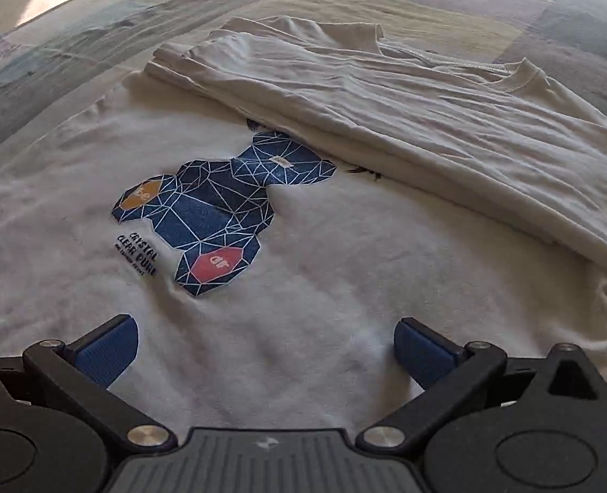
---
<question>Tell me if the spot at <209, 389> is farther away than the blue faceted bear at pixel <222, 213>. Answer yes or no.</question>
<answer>no</answer>
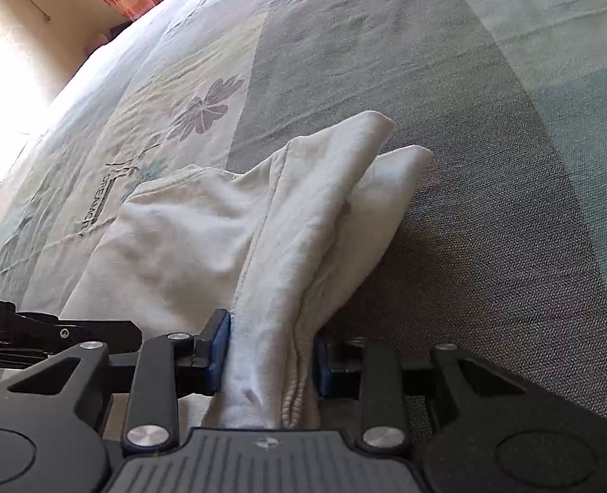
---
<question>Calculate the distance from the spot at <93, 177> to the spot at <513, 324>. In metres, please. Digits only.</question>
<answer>0.537</answer>
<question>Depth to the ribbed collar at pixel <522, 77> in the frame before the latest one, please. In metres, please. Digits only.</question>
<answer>0.266</answer>
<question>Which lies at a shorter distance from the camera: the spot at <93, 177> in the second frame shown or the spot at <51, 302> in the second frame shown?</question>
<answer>spot at <51, 302> in the second frame shown</answer>
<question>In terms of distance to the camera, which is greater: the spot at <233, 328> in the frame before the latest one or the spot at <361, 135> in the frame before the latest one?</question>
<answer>spot at <361, 135> in the frame before the latest one</answer>
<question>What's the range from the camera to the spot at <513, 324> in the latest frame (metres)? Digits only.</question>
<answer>0.149</answer>
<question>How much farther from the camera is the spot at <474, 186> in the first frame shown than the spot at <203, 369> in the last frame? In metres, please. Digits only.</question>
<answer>0.089</answer>
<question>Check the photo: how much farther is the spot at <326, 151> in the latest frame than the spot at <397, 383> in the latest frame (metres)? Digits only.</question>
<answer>0.092</answer>
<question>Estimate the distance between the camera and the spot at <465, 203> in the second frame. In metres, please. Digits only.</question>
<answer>0.191</answer>
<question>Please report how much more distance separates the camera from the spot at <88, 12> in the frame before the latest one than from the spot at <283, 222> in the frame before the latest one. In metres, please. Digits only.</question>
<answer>0.443</answer>
